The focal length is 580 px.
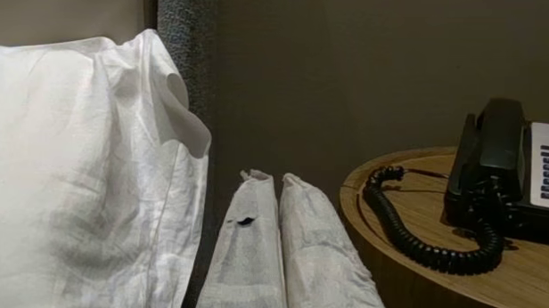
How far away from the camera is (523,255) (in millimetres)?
482

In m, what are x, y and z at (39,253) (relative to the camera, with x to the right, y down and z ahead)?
(-0.142, 0.060, 0.334)

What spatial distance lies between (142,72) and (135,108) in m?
0.035

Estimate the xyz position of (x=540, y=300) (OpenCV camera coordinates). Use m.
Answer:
(0.188, 0.104, 0.410)

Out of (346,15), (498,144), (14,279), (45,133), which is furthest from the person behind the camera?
(346,15)

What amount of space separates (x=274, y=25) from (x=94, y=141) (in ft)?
1.397

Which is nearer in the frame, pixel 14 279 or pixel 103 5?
pixel 14 279

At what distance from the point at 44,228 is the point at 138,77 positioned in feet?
0.754

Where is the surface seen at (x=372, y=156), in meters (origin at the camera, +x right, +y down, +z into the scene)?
(0.148, 0.005, 0.883)

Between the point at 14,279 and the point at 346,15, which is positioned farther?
the point at 346,15

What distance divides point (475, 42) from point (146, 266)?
1.901ft

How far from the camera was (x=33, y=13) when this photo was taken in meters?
0.621

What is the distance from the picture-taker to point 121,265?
0.410 m

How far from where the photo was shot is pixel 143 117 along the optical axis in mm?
532

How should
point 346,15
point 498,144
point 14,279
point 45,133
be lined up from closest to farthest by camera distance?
point 14,279, point 45,133, point 498,144, point 346,15

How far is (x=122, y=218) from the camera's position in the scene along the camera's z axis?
44.4 centimetres

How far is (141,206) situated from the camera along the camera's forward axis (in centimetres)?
48.0

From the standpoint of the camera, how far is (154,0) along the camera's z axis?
2.031 ft

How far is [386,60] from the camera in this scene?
2.722 feet

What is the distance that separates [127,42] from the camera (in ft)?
2.082

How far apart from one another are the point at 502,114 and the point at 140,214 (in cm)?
38.2

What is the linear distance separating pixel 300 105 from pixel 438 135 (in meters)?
0.206
